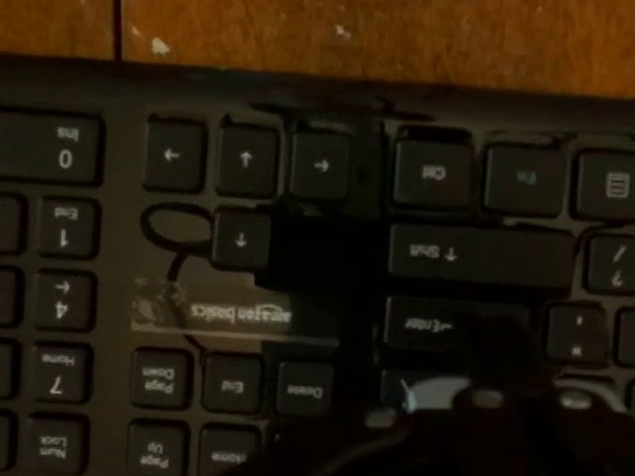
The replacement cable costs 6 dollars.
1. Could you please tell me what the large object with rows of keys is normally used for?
Typing on a computer
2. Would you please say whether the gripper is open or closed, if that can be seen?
Can't tell, it's too dark
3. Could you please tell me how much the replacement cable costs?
The replacement cable costs 6 dollars.
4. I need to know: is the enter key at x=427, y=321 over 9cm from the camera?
yes
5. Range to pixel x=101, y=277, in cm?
approx. 20.3cm
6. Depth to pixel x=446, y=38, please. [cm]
approx. 21.3cm
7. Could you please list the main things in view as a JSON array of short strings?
["black keyboard", "wooden surface", "dark gripper"]
